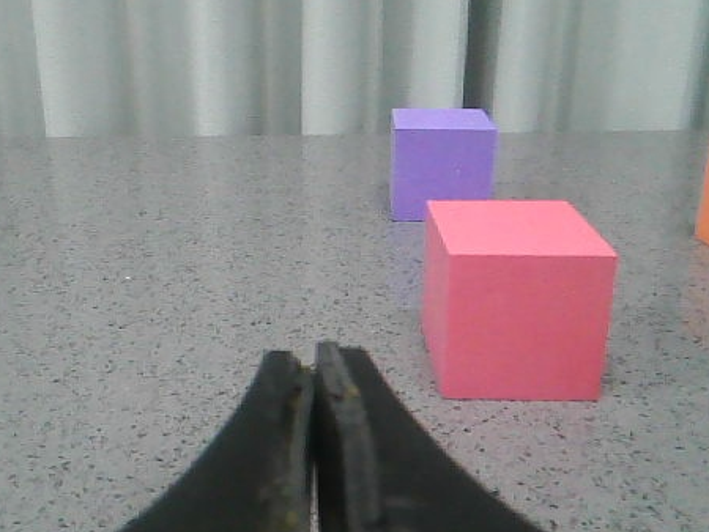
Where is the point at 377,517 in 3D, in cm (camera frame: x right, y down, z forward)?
(0.2, 2.4, 7.5)

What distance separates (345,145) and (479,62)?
158 millimetres

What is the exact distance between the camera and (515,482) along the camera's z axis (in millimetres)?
259

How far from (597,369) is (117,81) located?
54.0 centimetres

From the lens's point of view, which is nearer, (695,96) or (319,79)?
(319,79)

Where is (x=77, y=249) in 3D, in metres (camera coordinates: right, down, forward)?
(-0.159, -0.009, 0.436)

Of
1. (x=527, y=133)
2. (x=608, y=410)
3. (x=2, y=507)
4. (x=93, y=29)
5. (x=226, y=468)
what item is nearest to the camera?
(x=226, y=468)

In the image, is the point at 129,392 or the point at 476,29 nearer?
the point at 129,392

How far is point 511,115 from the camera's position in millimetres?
716

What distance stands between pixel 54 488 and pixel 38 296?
0.152m

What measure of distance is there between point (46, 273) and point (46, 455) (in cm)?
16.4

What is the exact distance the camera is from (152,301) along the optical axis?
37.6cm

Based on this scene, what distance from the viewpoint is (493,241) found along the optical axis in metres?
0.291

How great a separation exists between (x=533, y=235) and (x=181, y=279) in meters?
0.189

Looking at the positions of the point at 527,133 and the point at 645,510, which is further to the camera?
the point at 527,133

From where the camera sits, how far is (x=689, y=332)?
1.173 ft

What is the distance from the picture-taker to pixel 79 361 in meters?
0.321

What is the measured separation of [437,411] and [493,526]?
0.736ft

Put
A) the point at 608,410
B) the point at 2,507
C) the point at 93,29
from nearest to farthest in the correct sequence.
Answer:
1. the point at 2,507
2. the point at 608,410
3. the point at 93,29

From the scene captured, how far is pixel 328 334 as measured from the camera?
1.141ft

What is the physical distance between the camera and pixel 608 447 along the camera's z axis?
10.93 inches

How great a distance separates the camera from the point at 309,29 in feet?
2.184

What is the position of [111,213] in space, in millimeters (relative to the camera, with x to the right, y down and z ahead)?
(-158, -34, 494)
